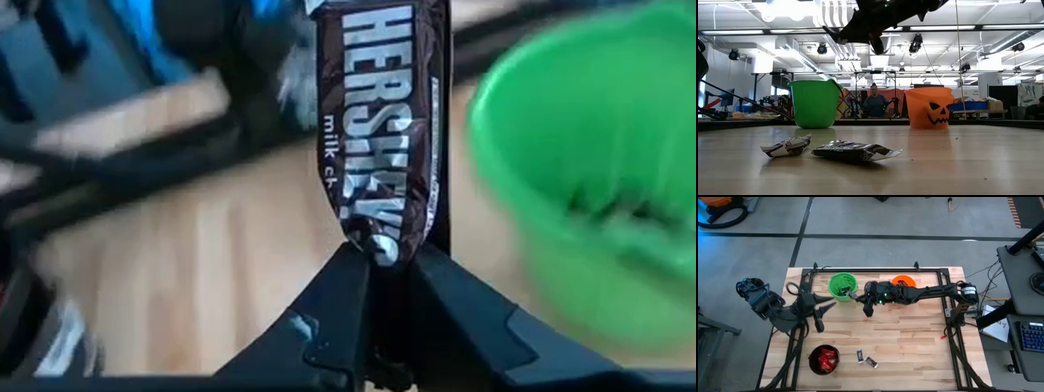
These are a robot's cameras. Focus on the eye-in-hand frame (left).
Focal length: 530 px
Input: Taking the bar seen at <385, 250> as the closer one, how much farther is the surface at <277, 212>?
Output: The surface at <277, 212> sits 343 mm further back.
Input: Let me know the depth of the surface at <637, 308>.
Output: Looks like 257 mm.
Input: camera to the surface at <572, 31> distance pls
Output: 293 mm.
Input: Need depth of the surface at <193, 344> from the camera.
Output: The depth is 374 mm.
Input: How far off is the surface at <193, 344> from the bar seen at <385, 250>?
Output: Roughly 315 mm.
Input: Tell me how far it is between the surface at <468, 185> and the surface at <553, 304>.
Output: roughly 124 mm
